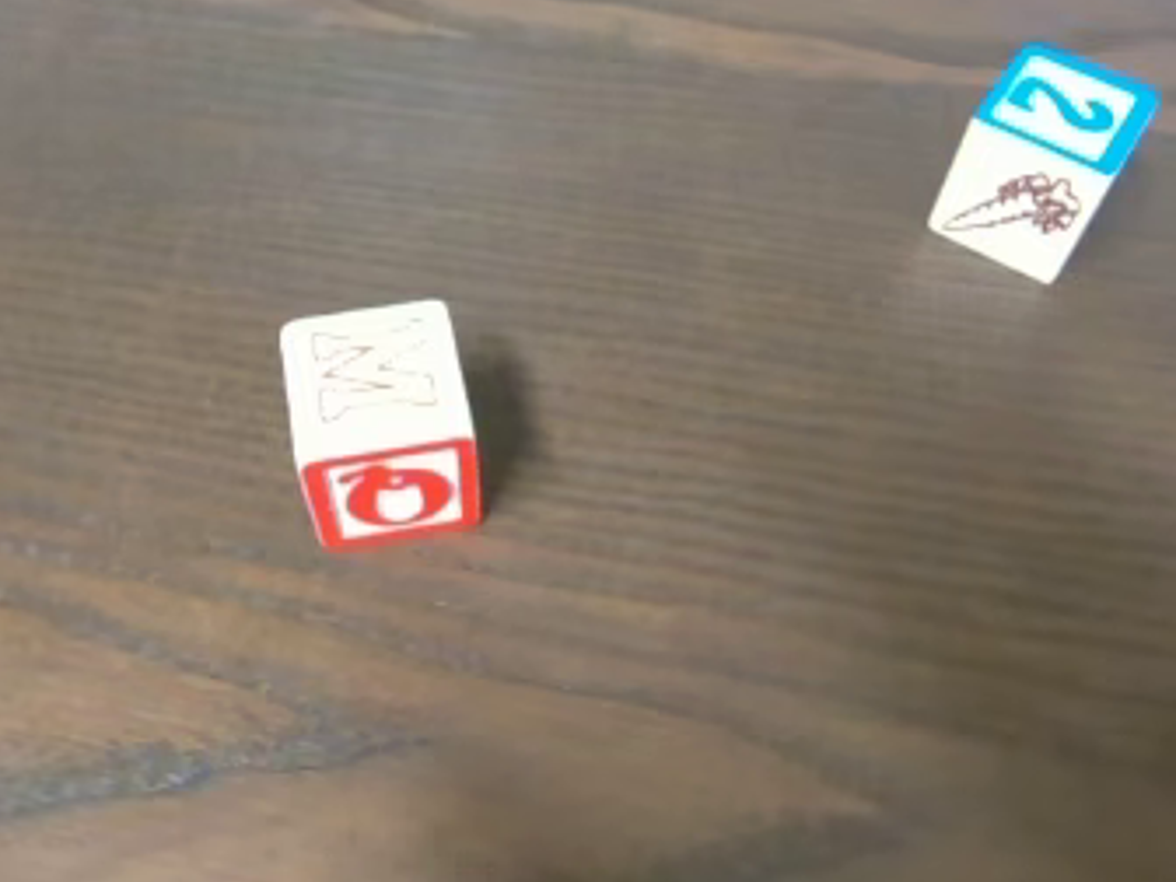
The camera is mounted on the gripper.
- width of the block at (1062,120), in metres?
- 0.028 metres
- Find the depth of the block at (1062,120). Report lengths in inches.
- 8.7 inches
